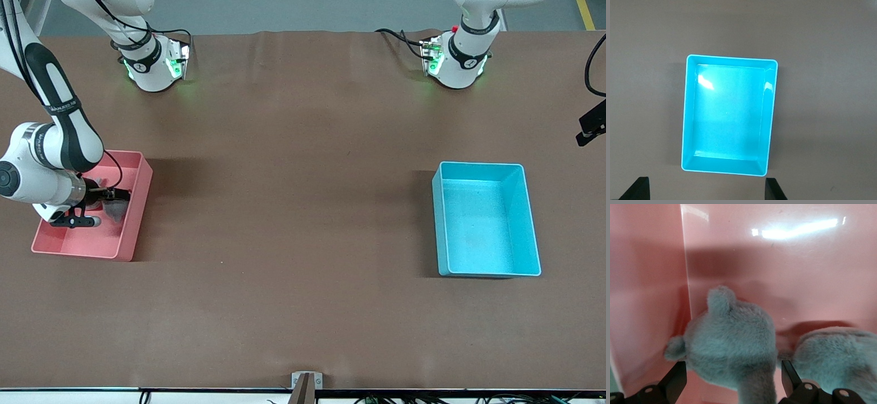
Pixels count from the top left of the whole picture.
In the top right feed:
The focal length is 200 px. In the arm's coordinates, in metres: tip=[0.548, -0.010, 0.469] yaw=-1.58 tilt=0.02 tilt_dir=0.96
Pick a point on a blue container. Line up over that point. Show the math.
Blue container: at (688, 113)
Going straight down, the gripper lands at: (719, 123)
Gap right in the image ≈ -0.088 m
Gap up in the image ≈ 0.037 m
Image right, in the arm's axes = (cos(yaw), sin(yaw)) = (cos(-1.58), sin(-1.58)) = (-0.009, -1.000)
Image up, in the arm's axes = (-sin(yaw), cos(yaw)) = (1.000, -0.009)
Move = gap right × image right + gap up × image up = -0.088 × (-0.009, -1.000) + 0.037 × (1.000, -0.009) = (0.038, 0.088) m
Target = tip + move = (0.548, -0.010) + (0.038, 0.088) = (0.586, 0.078) m
Distance to move = √(0.038² + 0.088²) = 0.096 m
Already lined up (within 0.02 m)? 0.096 ≥ 0.02, so no
